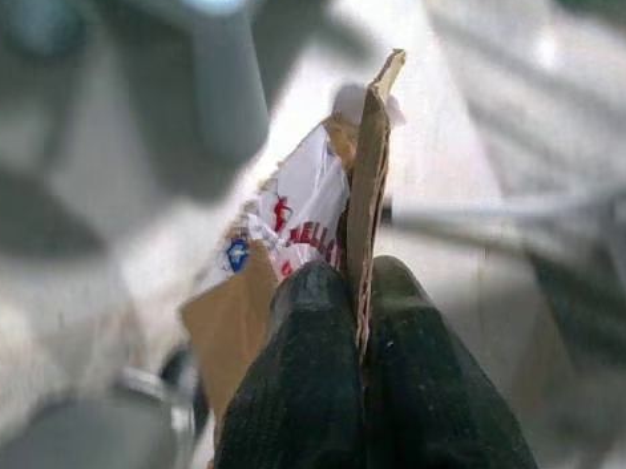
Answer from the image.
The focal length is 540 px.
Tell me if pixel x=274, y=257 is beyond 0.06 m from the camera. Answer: Yes
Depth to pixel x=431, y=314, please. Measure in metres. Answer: About 0.072 m
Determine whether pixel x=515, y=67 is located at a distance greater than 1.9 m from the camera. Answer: No
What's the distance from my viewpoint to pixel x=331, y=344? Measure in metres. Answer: About 0.066 m
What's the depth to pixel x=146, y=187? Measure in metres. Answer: About 0.663 m
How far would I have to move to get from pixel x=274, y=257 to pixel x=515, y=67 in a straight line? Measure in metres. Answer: About 0.705 m
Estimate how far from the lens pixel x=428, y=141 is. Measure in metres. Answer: About 0.713 m
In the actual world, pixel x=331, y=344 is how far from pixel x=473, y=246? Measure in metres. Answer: About 0.663 m
